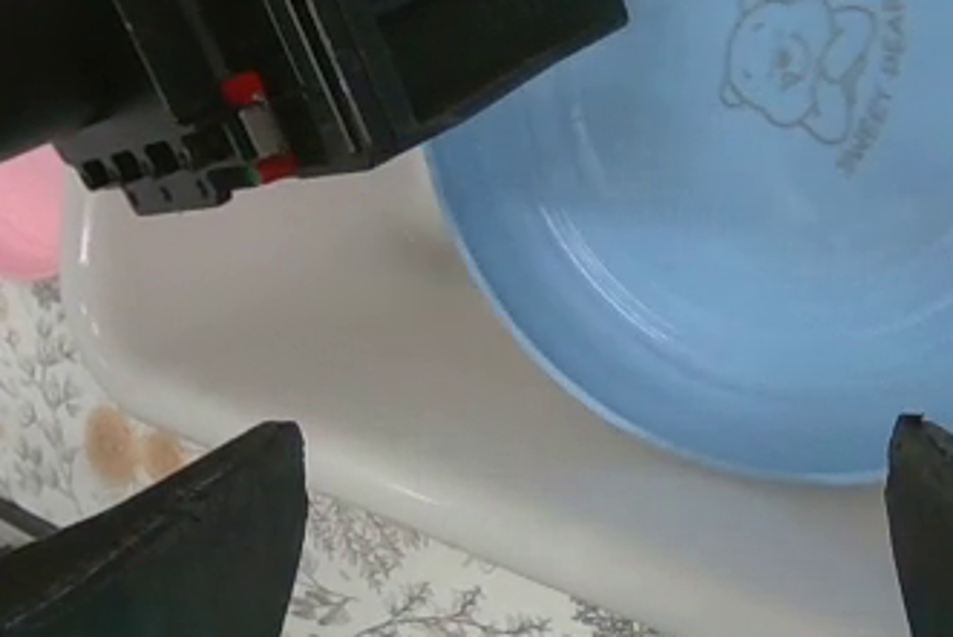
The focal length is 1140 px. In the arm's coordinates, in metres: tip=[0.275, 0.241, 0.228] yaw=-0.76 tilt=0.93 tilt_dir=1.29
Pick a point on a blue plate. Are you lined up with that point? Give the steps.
Blue plate: pixel (850, 30)
Spot straight below the gripper: (920, 343)
Error right in the image ≈ -0.017 m
Error up in the image ≈ 0.075 m
Image right, in the arm's axes = (cos(yaw), sin(yaw)) = (cos(-0.76), sin(-0.76)) = (0.725, -0.689)
Image up, in the arm's axes = (-sin(yaw), cos(yaw)) = (0.689, 0.725)
Move = error right × image right + error up × image up = -0.017 × (0.725, -0.689) + 0.075 × (0.689, 0.725) = (0.039, 0.066) m
Target = tip + move = (0.275, 0.241) + (0.039, 0.066) = (0.314, 0.307) m
Distance to move = √(0.039² + 0.066²) = 0.077 m
Lined up (within 0.02 m)? 0.077 ≥ 0.02, so no
